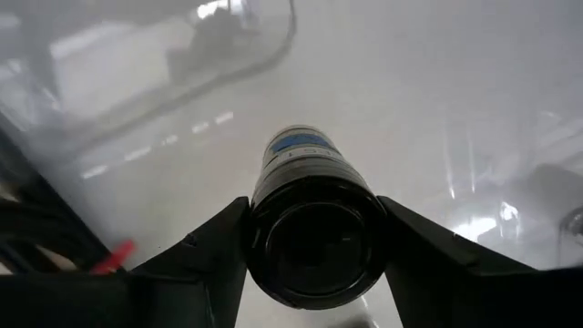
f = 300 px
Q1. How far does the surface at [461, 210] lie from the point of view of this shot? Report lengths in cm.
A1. 42.0 centimeters

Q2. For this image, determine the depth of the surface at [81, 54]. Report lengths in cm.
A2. 24.9 centimeters

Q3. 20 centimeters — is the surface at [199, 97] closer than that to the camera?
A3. no

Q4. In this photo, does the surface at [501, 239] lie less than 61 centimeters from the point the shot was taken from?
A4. yes

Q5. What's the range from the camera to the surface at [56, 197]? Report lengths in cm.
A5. 28.6 centimeters

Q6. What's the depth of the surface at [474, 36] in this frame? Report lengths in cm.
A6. 32.0 centimeters

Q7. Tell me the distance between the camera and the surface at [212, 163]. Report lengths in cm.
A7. 31.3 centimeters

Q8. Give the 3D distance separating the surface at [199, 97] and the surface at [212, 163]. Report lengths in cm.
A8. 7.0 centimeters

